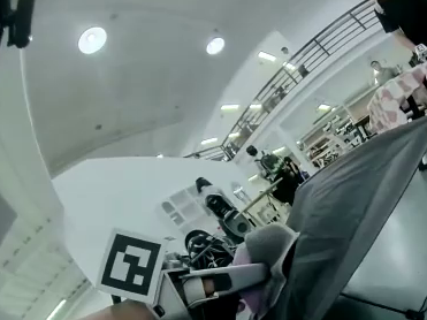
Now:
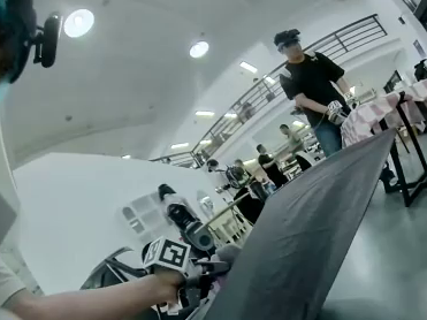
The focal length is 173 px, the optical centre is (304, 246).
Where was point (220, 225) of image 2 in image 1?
[255, 213]
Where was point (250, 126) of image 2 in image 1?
[276, 114]
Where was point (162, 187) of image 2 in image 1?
[199, 180]
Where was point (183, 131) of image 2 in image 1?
[211, 126]
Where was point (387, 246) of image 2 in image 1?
[421, 224]
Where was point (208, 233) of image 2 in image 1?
[245, 220]
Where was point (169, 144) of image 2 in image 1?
[199, 140]
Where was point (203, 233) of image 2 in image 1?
[240, 220]
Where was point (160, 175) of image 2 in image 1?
[193, 170]
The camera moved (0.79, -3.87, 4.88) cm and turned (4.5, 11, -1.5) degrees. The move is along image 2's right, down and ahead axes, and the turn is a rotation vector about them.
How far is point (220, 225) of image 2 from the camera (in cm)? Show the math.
Match in image 1: (255, 213)
Lens distortion: too large to triangulate
Depth by eye ≈ 370.0 cm
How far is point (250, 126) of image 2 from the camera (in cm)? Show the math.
Match in image 1: (276, 114)
Lens distortion: too large to triangulate
Depth by eye ≈ 461.2 cm
